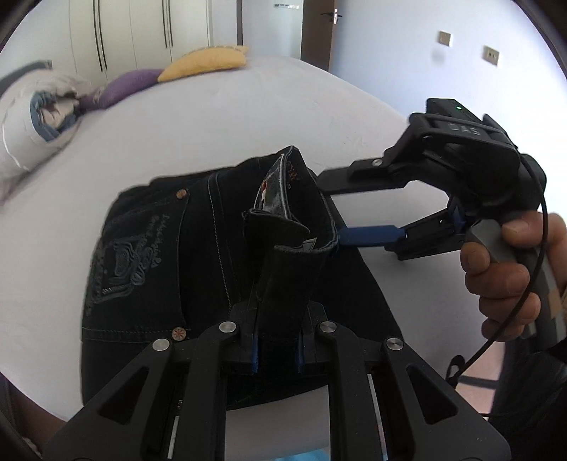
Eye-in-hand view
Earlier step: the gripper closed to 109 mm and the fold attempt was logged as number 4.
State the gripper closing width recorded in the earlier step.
109 mm

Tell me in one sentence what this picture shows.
A hand-held gripper is positioned over a piece of black clothing lying on a bed with a pale sheet.

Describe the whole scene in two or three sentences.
A dark piece of clothing lies on a pale-sheeted bed, with a black gripper over it and a person's hand holding a tool at the right. Pillows or cushions in white, purple and yellow sit toward the far side of the bed. Pale doors and a light wall are visible in the background.

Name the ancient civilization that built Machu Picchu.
The Inca

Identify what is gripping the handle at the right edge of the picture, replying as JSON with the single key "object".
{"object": "human hand"}

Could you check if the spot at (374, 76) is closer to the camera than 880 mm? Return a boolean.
false

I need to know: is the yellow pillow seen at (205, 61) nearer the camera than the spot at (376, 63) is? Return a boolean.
true

